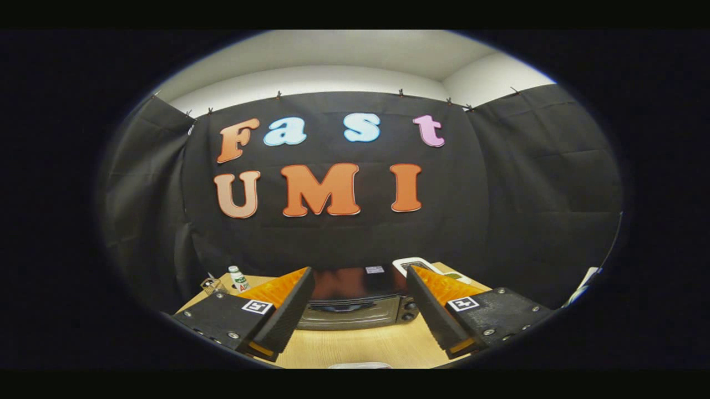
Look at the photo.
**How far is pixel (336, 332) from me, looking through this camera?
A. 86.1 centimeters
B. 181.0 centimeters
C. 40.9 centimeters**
C

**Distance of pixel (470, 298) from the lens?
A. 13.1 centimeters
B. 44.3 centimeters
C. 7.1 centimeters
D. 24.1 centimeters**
C

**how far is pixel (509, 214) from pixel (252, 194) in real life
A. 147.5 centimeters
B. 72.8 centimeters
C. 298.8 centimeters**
A

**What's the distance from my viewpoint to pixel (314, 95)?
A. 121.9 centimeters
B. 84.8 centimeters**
B

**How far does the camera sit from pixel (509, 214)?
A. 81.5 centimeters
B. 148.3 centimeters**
A

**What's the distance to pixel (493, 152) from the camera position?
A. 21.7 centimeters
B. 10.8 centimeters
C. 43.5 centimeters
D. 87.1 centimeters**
D

